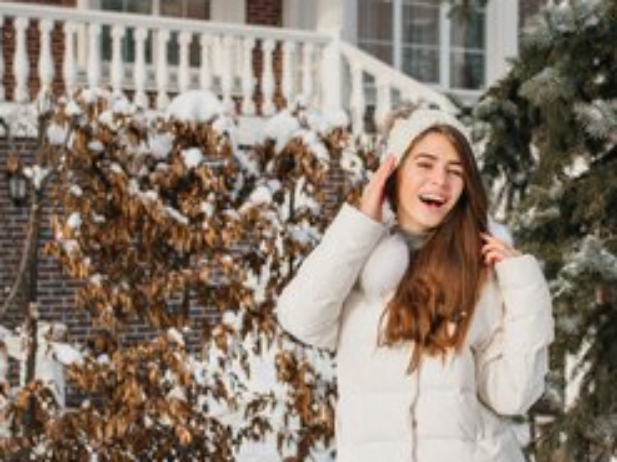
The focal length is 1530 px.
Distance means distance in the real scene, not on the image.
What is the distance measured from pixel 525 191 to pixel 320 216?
244 centimetres

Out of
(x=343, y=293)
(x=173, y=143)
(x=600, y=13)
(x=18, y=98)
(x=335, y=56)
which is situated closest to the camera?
(x=343, y=293)

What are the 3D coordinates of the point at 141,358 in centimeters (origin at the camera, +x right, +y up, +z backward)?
(-78, -59, -711)

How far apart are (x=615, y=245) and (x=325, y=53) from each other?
10675mm

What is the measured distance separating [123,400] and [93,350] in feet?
1.28

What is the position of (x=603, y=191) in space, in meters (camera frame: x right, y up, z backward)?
(0.98, 0.13, -5.13)

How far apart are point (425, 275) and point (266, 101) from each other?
11.1 metres

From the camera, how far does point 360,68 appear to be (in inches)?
609

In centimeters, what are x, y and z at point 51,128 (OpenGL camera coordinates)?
(-119, 47, -717)

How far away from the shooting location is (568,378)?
5594 mm

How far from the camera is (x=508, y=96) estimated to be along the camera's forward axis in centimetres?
562

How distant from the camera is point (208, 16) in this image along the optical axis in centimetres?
1837

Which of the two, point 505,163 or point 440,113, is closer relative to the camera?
point 440,113

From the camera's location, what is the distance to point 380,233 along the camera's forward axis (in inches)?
148

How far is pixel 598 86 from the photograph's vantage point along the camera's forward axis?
5321 mm

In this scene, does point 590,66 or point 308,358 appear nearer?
point 590,66

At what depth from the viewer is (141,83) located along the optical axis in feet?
44.5

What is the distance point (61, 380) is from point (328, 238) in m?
3.70

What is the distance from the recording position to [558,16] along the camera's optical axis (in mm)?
4998

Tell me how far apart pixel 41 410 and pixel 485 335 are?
353 cm

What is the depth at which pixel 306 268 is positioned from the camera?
3.78 metres

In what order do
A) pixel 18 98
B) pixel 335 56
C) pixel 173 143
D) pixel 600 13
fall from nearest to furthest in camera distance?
pixel 600 13 → pixel 173 143 → pixel 18 98 → pixel 335 56

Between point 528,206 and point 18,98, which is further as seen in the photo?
point 18,98
